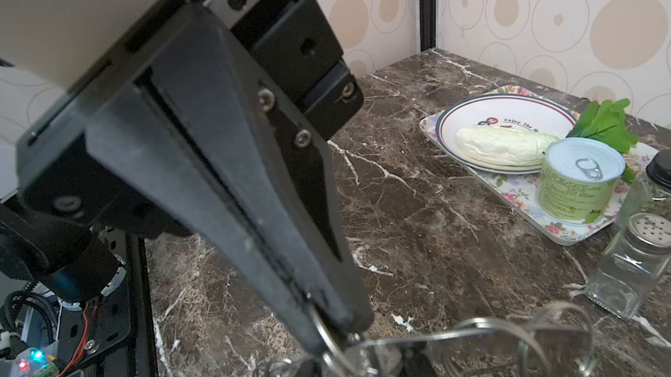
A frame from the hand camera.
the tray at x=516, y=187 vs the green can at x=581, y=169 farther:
the tray
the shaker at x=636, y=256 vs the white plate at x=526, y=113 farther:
the white plate
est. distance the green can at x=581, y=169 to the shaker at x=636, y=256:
11.8 cm
